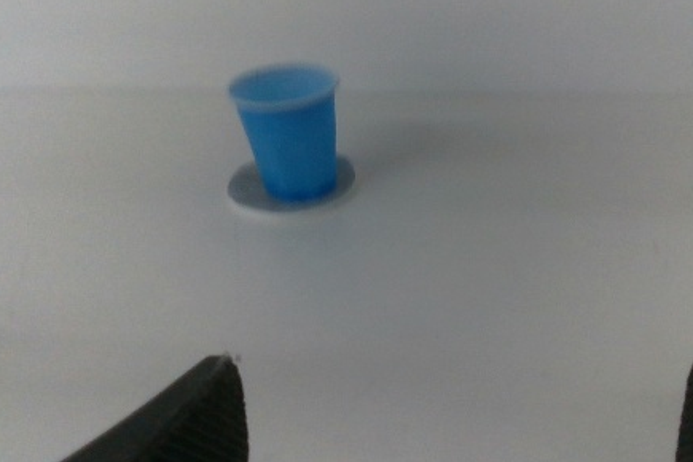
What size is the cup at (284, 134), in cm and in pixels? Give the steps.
Real span ≈ 9.3 cm
Edges: (284, 64), (284, 201)
Apparent span = 201 − 64 = 137 px
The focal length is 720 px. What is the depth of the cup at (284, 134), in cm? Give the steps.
Depth = focal length × real span ÷ apparent span = 720 × 9.3 ÷ 137 = 48.9 cm
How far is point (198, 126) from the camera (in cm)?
61.5
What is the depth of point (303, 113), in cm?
43.9
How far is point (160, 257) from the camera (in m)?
0.441
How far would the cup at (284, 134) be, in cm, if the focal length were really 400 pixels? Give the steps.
Depth = focal length × real span ÷ apparent span = 400 × 9.3 ÷ 137 = 27.2 cm
